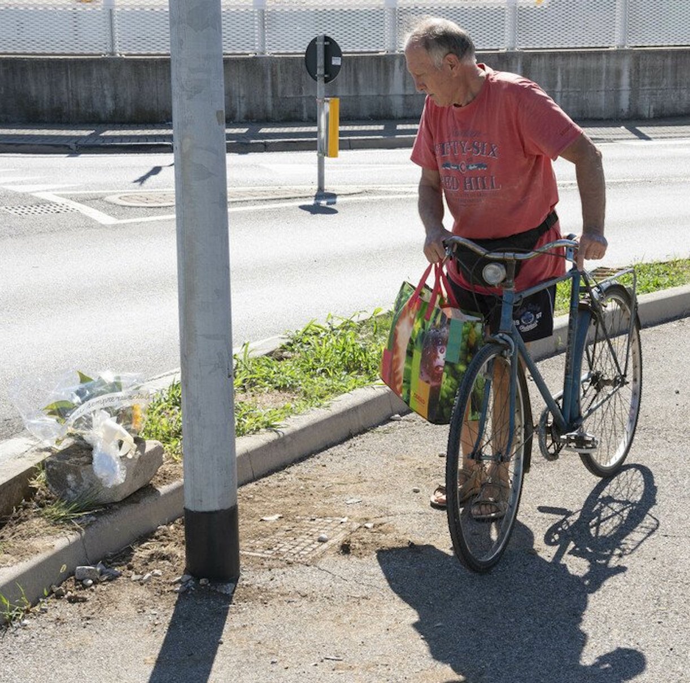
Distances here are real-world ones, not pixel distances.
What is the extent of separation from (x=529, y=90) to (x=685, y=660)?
203 cm

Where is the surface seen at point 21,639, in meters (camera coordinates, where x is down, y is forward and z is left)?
(0.93, 3.63, 1.01)

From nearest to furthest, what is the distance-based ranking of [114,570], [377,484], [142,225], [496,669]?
1. [496,669]
2. [114,570]
3. [377,484]
4. [142,225]

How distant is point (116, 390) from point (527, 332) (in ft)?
5.38

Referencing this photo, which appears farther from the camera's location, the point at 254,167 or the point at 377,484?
the point at 254,167

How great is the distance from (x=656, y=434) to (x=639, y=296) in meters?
2.35

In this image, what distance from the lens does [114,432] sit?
4.35 metres

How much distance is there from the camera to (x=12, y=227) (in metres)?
11.4

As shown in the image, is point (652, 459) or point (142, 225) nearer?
point (652, 459)

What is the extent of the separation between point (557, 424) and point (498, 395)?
438 millimetres

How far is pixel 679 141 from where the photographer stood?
1931 centimetres

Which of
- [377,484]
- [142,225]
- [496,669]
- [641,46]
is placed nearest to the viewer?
[496,669]

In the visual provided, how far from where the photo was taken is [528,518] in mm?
4582

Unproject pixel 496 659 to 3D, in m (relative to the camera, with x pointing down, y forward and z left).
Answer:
(0.96, 3.51, -0.46)

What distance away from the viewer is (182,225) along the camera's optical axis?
3814 mm

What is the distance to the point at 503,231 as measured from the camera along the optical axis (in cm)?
441

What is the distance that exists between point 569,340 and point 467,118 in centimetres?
97

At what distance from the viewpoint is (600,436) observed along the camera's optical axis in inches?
198

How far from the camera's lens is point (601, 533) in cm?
443

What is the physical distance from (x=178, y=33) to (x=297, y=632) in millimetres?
1930

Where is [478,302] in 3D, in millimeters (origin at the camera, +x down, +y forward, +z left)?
(-154, 4574, -525)

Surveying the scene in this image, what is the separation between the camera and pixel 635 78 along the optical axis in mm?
22266

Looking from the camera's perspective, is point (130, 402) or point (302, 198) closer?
point (130, 402)
